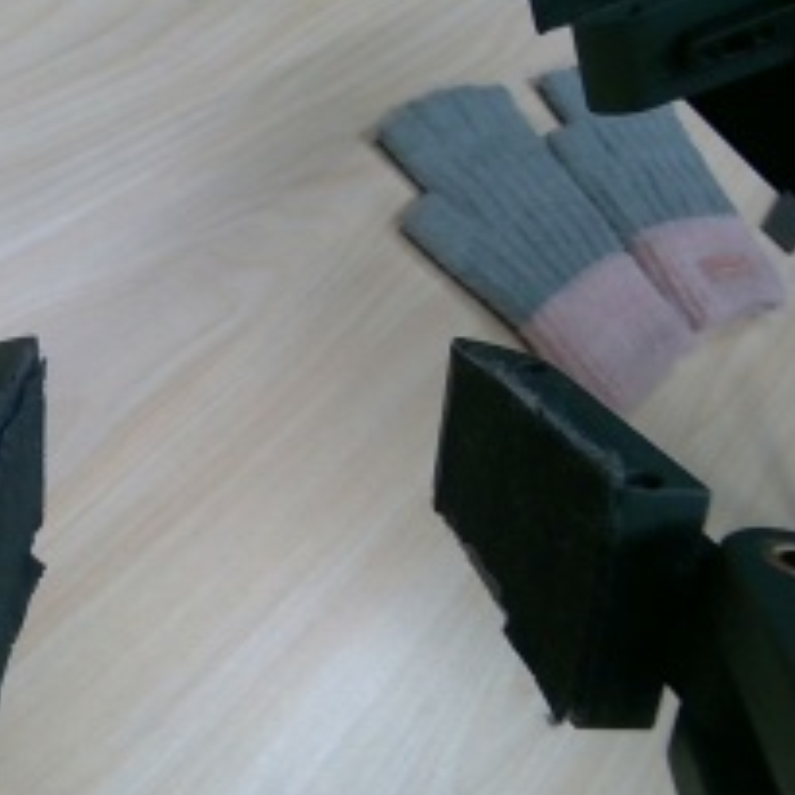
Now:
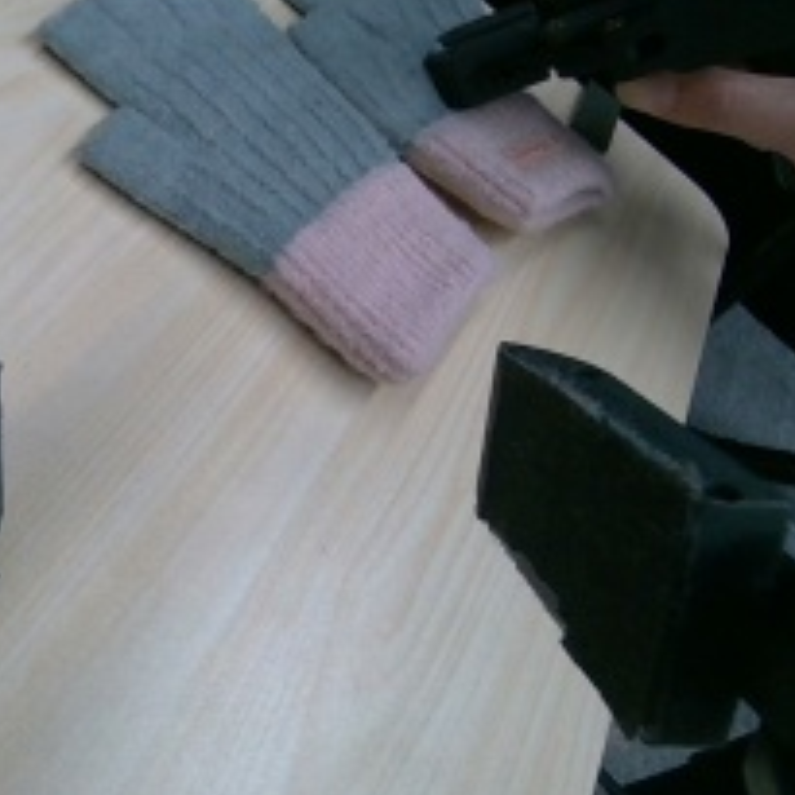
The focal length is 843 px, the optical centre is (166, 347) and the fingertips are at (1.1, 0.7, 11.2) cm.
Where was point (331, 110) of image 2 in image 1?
[577, 207]
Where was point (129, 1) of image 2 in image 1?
[438, 112]
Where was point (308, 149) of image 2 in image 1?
[559, 236]
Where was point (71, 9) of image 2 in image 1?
[398, 116]
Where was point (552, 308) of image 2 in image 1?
[728, 382]
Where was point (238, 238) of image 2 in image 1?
[506, 296]
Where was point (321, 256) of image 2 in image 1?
[565, 316]
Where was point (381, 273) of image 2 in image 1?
[608, 334]
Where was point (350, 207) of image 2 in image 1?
[588, 283]
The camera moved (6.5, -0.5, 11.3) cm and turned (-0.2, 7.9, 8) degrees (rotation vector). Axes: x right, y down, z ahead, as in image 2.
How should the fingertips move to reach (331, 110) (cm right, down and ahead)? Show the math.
Match in image 1: (577, 207)
Lens distortion: small
Without the rotation = (577, 207) rotated by (0.2, -7.9, -8) degrees = (420, 166)
Shift in x = 420 - 331 = 89 px
Pixels from centre = 420 - 166 = 254 px
Depth = (focal length * move right - pixels from centre * move ahead) / shift = (843 * 6.5 - 254 * 11.3) / 89 = (5479.5 - 2870.2) / 89 = 2609.3 / 89 = 29.3 cm
Right of the camera = (x - centre x) * depth / focal length = (331 - 166) * 29.3 / 843 = 5.7 cm
Down from the camera = (y - centre y) * depth / focal length = (110 - 347) * 29.3 / 843 = -8.2 cm
From the fingertips = (right, down, depth) - fingertips = (5.7, -8.2, 29.3) - (1.1, 0.7, 11.2) = (4.6, -8.9, 18.1) cm
Between the fingers? no
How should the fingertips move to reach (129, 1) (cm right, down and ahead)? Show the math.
Match in image 1: (438, 112)
Lens distortion: small
Without the rotation = (438, 112) rotated by (0.2, -7.9, -8) degrees = (281, 90)
Shift in x = 281 - 129 = 152 px
Pixels from centre = 281 - 166 = 115 px
Depth = (focal length * move right - pixels from centre * move ahead) / shift = (843 * 6.5 - 115 * 11.3) / 152 = (5479.5 - 1299.5) / 152 = 4180 / 152 = 27.5 cm
Right of the camera = (x - centre x) * depth / focal length = (129 - 166) * 27.5 / 843 = -1.2 cm
Down from the camera = (y - centre y) * depth / focal length = (1 - 347) * 27.5 / 843 = -11.3 cm
From the fingertips = (right, down, depth) - fingertips = (-1.2, -11.3, 27.5) - (1.1, 0.7, 11.2) = (-2.3, -12.0, 16.3) cm
Between the fingers? no
